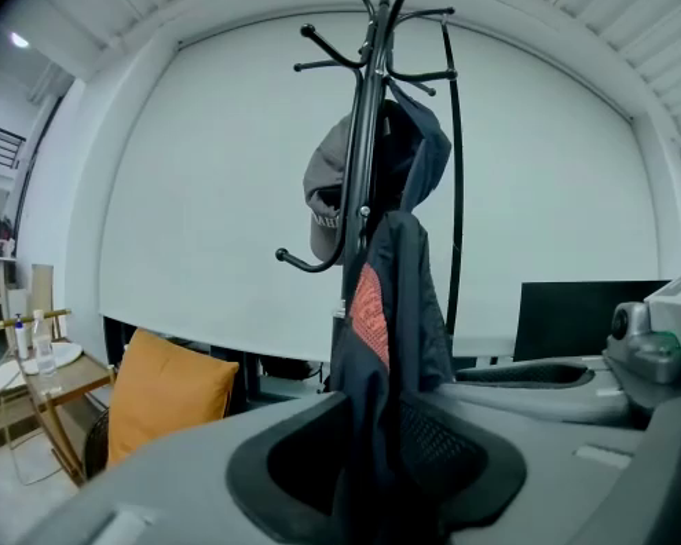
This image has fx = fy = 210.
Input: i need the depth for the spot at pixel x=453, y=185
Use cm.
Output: 63 cm.
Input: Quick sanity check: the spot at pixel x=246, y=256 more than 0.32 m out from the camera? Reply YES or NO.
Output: YES.
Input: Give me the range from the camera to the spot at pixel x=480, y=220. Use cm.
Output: 61 cm.
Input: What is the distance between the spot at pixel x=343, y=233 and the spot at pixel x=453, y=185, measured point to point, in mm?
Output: 575 mm.
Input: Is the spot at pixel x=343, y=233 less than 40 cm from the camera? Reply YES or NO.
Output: YES.
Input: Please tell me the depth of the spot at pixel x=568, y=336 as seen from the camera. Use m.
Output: 0.24 m.
